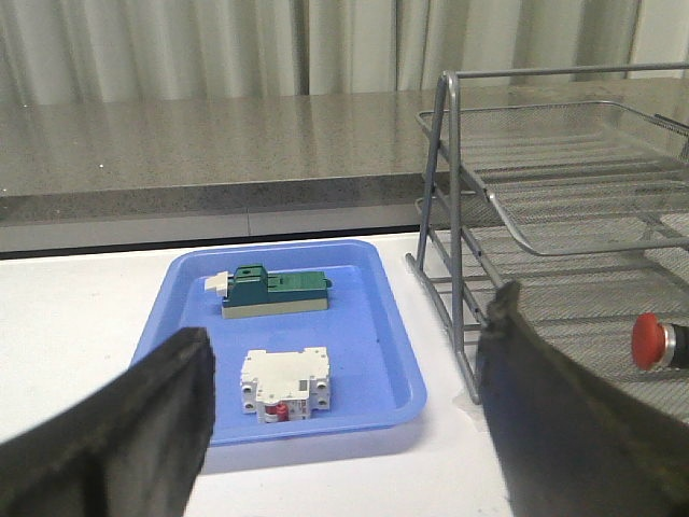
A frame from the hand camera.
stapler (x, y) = not in view
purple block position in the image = no purple block in this image
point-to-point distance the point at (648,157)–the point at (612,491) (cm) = 61.3
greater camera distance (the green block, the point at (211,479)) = green block
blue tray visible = yes
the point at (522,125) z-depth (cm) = 69.6
